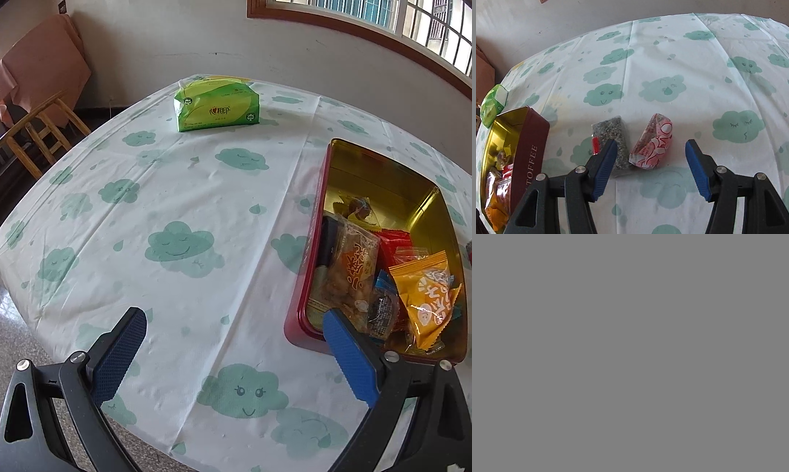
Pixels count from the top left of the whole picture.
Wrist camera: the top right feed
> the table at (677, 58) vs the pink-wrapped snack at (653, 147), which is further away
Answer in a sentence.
In this photo, of the table at (677, 58) and the pink-wrapped snack at (653, 147), the more distant one is the table.
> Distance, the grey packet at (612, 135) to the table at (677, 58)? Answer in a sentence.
The direct distance between the grey packet at (612, 135) and the table at (677, 58) works out to 16.5cm.
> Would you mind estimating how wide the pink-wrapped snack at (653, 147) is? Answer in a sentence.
To grasp the pink-wrapped snack at (653, 147), the gripper must open about 2.6cm.
